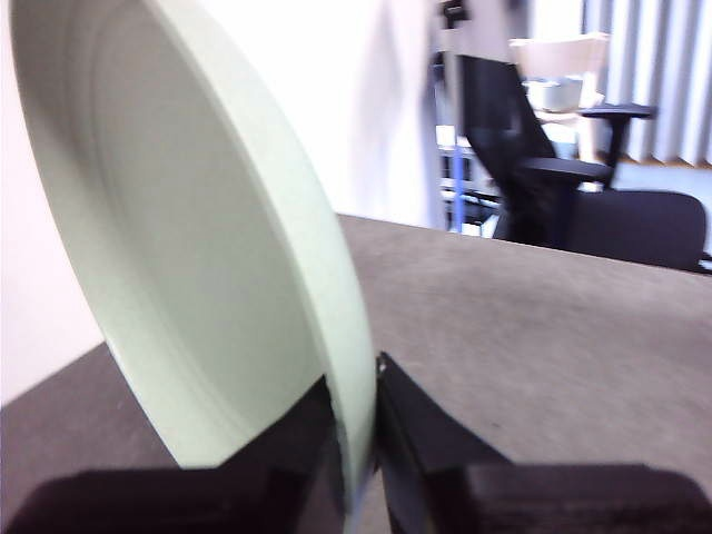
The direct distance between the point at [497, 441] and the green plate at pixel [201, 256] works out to 40.3 cm.
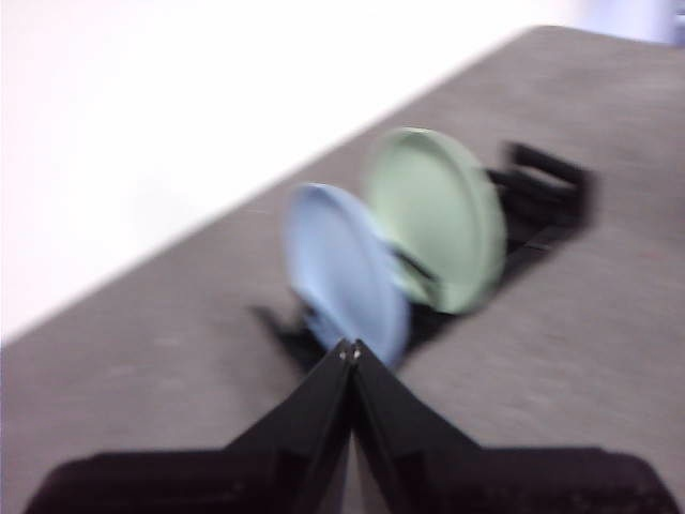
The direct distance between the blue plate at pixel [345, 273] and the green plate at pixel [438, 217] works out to 11.9 cm.
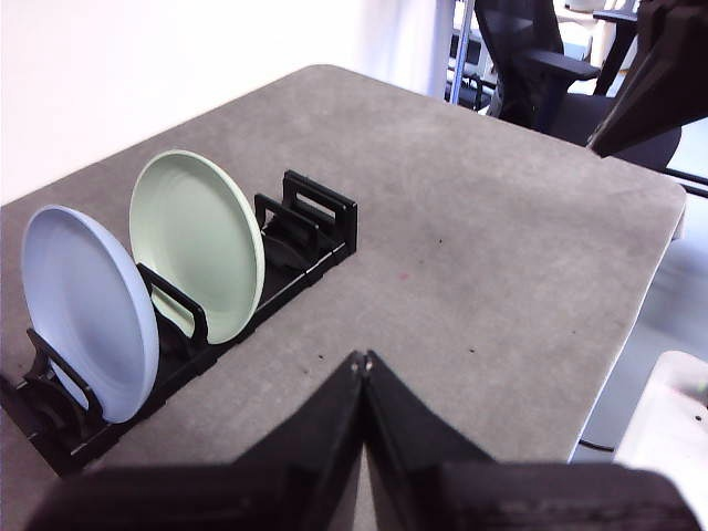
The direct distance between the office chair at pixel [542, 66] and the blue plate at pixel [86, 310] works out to 126.5 cm.
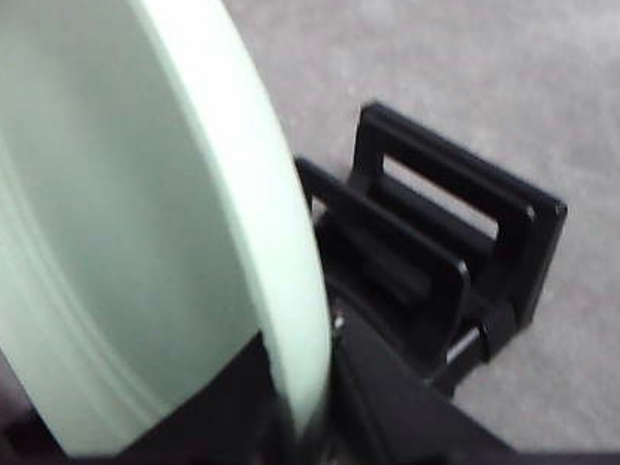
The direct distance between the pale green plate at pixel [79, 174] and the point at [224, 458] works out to 11.8 cm.
